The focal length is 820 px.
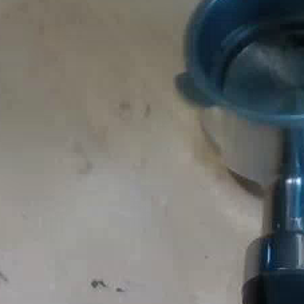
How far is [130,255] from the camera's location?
22.8 cm

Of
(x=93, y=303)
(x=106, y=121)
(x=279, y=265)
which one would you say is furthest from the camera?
(x=106, y=121)

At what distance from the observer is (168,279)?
0.22 meters

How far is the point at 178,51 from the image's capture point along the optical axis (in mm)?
264

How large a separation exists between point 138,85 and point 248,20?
1.65 inches

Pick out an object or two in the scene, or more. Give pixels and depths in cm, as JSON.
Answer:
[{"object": "holder", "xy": [303, 78], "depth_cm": 23.6}]

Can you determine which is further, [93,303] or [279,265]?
[93,303]

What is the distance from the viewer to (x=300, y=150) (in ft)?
0.67

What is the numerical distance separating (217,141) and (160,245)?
0.03 metres

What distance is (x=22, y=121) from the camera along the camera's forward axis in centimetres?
25.3

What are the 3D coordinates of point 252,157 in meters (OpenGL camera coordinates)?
(0.026, -0.001, -0.214)

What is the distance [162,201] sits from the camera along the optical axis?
0.24 meters

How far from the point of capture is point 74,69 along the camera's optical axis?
0.861ft

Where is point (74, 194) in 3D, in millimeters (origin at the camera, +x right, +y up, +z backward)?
(-22, -12, -239)

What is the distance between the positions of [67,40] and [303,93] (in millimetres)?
81

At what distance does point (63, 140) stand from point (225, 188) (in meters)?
0.05

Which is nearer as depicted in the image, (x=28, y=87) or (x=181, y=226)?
(x=181, y=226)

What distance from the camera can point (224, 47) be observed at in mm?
237
